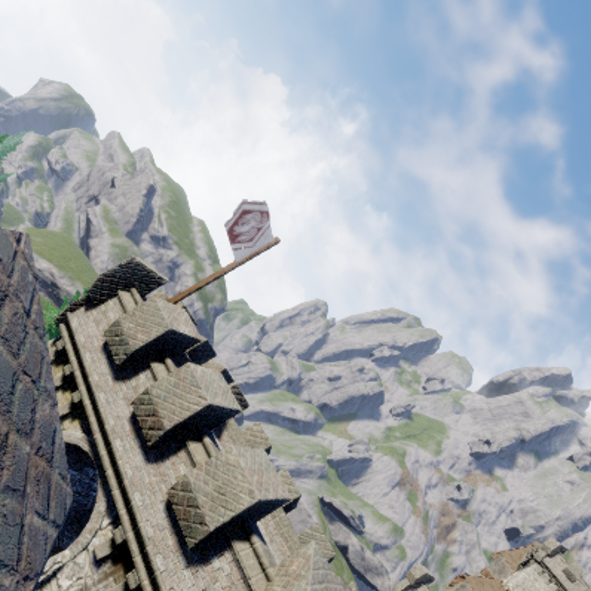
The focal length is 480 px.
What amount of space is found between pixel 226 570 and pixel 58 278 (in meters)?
75.4

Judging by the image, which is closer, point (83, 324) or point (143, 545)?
point (143, 545)

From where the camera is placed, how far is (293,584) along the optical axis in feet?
29.3

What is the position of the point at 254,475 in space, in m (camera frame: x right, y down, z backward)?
(-0.95, 3.91, -10.17)

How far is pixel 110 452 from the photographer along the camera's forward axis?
37.1 feet

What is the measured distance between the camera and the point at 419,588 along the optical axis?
148ft

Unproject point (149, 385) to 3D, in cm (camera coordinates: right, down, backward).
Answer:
(-392, 238, -1217)

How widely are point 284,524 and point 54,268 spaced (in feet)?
228

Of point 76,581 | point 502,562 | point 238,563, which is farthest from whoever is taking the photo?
point 502,562

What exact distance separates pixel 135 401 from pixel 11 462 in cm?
1074

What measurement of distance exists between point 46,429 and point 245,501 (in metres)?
8.58

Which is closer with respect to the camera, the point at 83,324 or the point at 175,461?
the point at 175,461

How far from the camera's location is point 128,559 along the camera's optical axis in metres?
10.3

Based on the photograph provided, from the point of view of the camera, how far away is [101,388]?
12.3 metres

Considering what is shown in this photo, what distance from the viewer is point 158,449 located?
11126mm

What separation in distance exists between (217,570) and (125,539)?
2.35m

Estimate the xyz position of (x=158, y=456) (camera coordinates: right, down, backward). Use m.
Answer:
(-3.34, 3.86, -11.02)

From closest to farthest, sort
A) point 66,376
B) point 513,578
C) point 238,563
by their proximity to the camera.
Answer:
point 238,563 → point 66,376 → point 513,578

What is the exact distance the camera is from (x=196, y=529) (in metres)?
9.61

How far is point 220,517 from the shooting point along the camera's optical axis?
957 cm

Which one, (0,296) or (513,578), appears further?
(513,578)

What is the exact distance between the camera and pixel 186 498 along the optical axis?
9977mm

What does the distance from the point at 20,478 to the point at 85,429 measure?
39.6ft
